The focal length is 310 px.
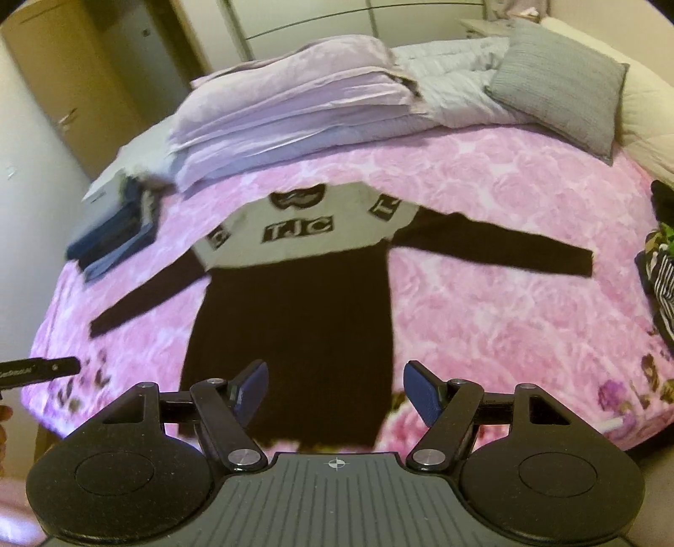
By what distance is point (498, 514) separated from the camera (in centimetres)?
3.6

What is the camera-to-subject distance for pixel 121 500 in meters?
0.037

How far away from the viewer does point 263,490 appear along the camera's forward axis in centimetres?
4.7

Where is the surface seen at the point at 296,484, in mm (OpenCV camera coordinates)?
(-5, 36, 49)

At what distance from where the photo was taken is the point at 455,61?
58.0cm

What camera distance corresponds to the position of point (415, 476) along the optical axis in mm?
50

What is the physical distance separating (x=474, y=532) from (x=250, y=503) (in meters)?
0.039

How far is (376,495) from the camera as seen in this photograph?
0.152ft

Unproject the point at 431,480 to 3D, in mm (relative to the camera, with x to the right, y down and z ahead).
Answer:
(21, 36, 49)

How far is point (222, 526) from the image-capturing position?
0.123ft

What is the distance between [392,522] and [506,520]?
0.020 meters

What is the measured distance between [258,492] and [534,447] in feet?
0.196

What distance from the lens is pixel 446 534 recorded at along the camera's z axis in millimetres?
35

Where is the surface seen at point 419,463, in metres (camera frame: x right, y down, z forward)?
(0.020, 0.035, 0.053)

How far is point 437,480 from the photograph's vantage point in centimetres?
4.8
